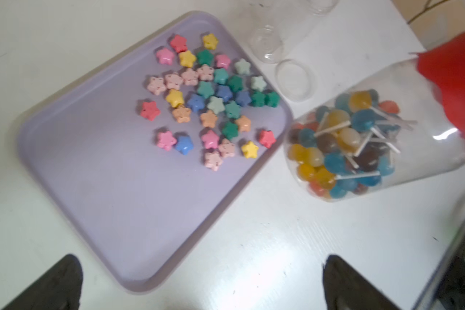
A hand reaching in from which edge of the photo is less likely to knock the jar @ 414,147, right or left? Left
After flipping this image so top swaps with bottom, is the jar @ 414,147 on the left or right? Right
